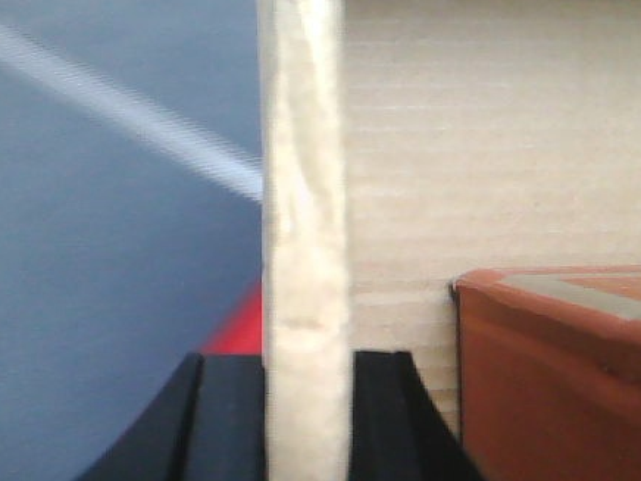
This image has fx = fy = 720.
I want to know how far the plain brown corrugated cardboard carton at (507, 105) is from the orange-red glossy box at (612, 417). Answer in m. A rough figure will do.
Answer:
around 0.14 m
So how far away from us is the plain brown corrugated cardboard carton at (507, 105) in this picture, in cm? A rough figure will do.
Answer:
around 27 cm
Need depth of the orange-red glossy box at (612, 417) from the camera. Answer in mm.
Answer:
around 163 mm
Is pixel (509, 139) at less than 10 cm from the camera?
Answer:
no
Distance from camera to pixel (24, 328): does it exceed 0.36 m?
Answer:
yes
